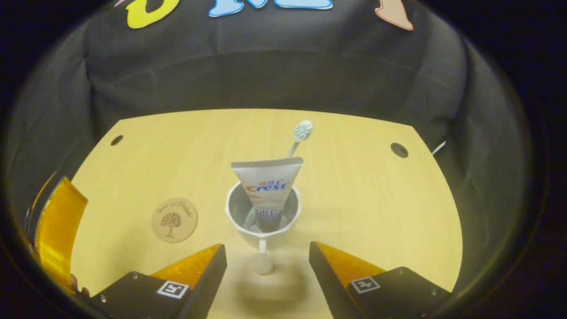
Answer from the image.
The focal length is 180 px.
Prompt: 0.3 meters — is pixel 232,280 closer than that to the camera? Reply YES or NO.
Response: YES

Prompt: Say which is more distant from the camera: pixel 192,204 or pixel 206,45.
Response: pixel 206,45

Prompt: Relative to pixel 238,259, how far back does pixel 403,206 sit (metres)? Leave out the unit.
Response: 0.061

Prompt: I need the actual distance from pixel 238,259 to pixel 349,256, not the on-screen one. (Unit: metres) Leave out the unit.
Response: 0.158

